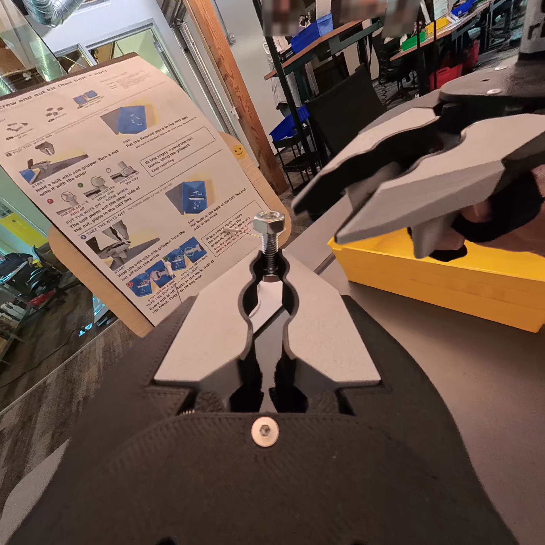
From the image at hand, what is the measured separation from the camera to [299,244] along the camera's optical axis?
665mm

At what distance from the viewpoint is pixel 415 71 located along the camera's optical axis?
3674mm

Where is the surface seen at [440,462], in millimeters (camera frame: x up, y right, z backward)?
(-40, 36, -49)

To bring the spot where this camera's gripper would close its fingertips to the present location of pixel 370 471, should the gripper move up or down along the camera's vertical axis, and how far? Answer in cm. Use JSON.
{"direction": "down", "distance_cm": 5.3}

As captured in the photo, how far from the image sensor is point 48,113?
345 millimetres

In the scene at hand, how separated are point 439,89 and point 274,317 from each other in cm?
41.3

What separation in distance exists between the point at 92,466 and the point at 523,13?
666.9 cm

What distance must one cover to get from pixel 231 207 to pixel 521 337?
0.447 m

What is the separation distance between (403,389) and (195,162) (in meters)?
0.421

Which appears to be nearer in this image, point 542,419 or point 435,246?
point 435,246

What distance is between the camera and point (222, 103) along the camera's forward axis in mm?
4057

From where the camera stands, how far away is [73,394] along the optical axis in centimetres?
182.9

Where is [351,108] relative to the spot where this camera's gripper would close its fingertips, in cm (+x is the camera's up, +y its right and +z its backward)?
(66.7, 32.9, -80.0)

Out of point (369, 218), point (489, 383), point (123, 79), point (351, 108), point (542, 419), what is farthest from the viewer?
point (351, 108)

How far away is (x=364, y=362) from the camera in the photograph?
0.225 ft

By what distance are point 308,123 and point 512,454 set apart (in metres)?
2.627

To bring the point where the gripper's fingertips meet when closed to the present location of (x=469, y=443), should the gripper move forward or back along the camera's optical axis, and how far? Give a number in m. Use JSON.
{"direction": "forward", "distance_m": 0.082}

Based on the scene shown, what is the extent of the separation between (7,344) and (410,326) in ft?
14.919

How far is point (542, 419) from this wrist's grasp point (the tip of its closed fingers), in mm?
321

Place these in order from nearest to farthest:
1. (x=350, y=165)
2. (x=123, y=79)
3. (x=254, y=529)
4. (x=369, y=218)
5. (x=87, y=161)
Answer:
1. (x=254, y=529)
2. (x=369, y=218)
3. (x=350, y=165)
4. (x=87, y=161)
5. (x=123, y=79)

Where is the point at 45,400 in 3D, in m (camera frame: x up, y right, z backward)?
(-1.085, -1.928, -1.940)

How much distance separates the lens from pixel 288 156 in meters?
4.735

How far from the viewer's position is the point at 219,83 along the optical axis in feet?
13.036

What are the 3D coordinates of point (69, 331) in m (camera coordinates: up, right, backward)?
(-0.733, -2.523, -2.845)

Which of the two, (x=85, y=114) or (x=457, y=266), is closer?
(x=457, y=266)

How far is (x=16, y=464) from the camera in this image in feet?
4.982

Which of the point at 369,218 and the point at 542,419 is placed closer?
the point at 369,218
